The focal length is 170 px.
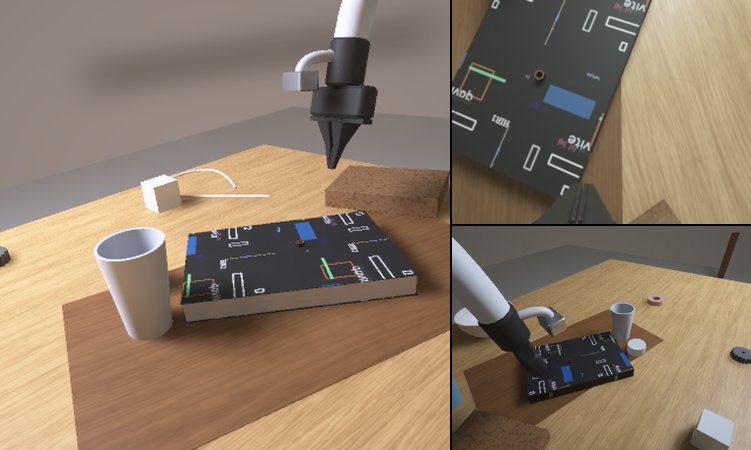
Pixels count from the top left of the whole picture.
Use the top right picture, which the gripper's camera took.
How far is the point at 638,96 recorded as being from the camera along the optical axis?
190 millimetres

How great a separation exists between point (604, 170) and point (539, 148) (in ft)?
0.234

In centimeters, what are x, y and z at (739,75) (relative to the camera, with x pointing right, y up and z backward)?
(15.0, 4.1, -18.4)

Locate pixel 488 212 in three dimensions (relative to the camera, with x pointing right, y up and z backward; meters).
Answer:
(-0.125, -0.112, -0.187)

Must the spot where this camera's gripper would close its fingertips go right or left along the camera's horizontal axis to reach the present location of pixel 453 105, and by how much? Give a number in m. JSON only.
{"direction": "left", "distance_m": 0.146}

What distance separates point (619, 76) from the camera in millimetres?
169

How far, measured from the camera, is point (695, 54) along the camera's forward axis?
0.191m

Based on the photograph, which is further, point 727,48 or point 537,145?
point 727,48

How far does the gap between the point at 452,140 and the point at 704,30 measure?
299mm

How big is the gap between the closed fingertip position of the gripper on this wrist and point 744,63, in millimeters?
213

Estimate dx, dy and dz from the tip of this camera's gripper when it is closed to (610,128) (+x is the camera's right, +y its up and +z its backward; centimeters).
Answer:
(2.1, 2.5, -9.0)

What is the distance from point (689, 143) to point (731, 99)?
0.066m

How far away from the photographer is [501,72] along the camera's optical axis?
178mm

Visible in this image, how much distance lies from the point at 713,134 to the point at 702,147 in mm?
18

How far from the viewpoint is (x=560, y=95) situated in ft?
0.559

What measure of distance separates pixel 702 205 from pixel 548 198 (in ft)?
0.529

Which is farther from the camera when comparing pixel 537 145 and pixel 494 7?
pixel 494 7

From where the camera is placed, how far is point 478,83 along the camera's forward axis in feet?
0.587

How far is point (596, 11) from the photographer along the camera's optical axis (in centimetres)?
17.8

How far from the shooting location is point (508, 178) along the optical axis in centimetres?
18.9

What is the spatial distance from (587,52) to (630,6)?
0.066 metres

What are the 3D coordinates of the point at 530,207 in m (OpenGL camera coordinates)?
(-0.078, -0.104, -0.184)

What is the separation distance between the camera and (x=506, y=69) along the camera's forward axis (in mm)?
178
